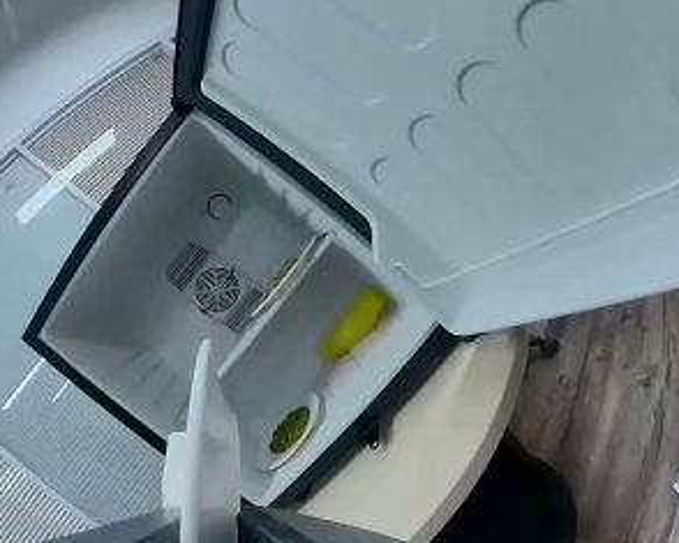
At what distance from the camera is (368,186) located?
1.194ft

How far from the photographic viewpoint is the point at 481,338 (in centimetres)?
45.9

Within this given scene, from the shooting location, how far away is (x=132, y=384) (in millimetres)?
431

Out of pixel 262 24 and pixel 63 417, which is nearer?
pixel 262 24

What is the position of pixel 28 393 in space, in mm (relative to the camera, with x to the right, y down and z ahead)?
(-1248, 470, 987)

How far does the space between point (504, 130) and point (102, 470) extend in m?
1.58

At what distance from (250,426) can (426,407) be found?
33.8 centimetres

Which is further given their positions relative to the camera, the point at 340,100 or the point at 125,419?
the point at 125,419

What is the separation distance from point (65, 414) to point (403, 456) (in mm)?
1378

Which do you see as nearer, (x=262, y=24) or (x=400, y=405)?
(x=262, y=24)

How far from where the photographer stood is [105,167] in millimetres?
1480

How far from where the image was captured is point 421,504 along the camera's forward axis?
0.32 m

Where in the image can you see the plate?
[204,500]

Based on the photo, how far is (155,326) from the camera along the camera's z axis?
58.0cm

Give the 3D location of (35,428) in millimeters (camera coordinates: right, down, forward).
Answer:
(-1205, 614, 954)

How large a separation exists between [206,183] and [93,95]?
5.581 ft

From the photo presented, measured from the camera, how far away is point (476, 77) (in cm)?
24.1

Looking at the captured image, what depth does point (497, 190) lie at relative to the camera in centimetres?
28.9
